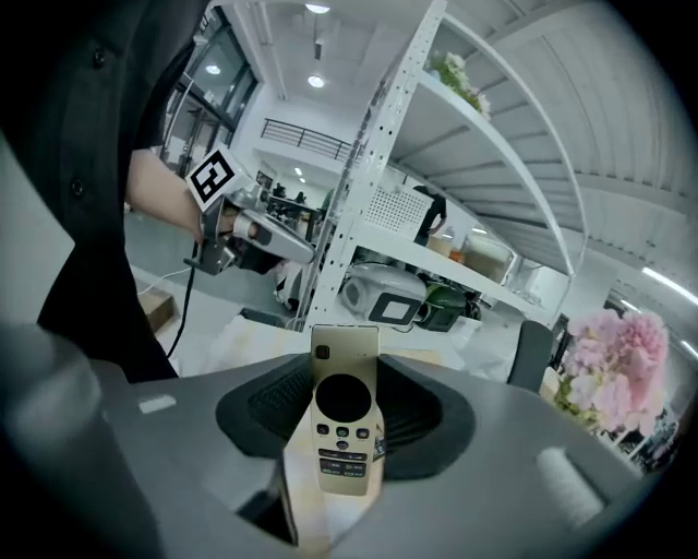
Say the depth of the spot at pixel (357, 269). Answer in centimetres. approximately 79.4 cm
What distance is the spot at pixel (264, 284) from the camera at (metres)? approximately 1.350 m
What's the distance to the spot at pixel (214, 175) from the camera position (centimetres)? approximately 14.9 cm
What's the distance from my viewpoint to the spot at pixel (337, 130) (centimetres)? approximately 447.7 cm
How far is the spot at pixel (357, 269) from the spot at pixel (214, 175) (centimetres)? approximately 68.6 cm
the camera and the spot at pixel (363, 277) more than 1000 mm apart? no
